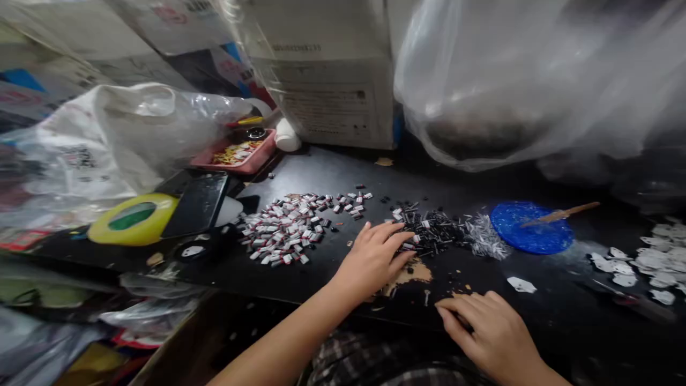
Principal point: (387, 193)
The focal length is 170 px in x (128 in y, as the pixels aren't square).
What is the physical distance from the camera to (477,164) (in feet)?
1.166

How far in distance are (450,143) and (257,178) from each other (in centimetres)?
50.2

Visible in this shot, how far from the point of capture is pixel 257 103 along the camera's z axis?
0.509 m

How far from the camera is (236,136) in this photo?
48.7 cm

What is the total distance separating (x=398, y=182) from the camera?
0.411 meters

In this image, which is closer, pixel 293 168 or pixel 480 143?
pixel 480 143

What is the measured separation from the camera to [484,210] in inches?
13.65

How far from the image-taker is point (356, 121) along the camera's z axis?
0.396 meters

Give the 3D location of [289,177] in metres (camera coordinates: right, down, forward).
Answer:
(-0.247, -0.052, 0.436)

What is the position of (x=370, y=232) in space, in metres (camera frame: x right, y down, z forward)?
(-0.025, 0.085, 0.275)

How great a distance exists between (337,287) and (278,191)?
12.34 inches

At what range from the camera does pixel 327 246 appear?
31.5 cm

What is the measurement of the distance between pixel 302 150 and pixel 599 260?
711mm

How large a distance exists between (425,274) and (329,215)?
229 mm

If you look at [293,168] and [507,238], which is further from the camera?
[293,168]

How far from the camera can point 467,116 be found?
1.176 feet

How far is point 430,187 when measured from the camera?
0.402 meters

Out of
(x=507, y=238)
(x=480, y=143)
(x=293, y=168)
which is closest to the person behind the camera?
(x=507, y=238)

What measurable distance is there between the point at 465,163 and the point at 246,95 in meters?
0.806

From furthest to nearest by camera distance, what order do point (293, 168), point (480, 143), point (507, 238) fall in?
point (293, 168)
point (480, 143)
point (507, 238)

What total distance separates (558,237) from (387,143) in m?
0.431

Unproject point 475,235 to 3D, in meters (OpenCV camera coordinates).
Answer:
(0.158, 0.103, 0.307)
